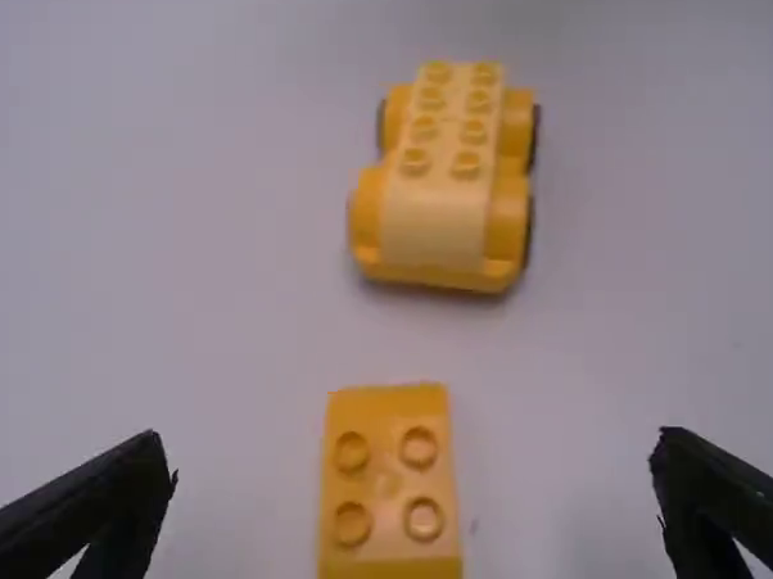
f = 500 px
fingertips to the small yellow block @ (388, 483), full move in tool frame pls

0.6 centimetres to the left; 2.3 centimetres down; 1.4 centimetres forward

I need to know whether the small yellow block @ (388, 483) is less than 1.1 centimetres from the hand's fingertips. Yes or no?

no

